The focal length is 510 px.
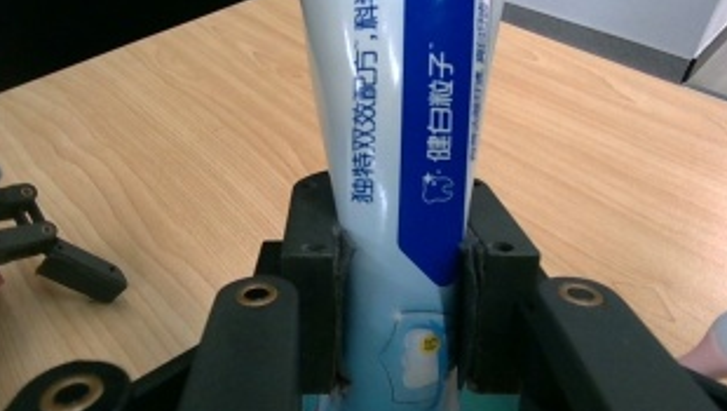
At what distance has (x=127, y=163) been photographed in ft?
1.137

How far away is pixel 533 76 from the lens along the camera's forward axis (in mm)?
412

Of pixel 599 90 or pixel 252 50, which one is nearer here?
pixel 599 90

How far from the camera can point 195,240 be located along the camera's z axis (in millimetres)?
297

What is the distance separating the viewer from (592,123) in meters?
0.368

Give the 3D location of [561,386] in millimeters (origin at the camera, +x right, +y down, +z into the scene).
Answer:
(24, 22, 64)

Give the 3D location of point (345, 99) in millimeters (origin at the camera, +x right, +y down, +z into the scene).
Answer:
(-3, -16, 77)

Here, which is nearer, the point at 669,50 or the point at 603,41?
the point at 669,50

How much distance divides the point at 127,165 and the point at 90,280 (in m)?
0.118

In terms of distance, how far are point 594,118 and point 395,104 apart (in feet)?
1.114

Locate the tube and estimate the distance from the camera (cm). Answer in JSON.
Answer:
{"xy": [420, 66], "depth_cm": 7.4}

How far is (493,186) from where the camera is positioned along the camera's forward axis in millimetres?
323

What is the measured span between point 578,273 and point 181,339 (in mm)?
208

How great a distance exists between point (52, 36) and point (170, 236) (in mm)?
1057

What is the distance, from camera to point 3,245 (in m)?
0.222

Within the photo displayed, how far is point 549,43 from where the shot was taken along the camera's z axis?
451mm

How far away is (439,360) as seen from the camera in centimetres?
8.5
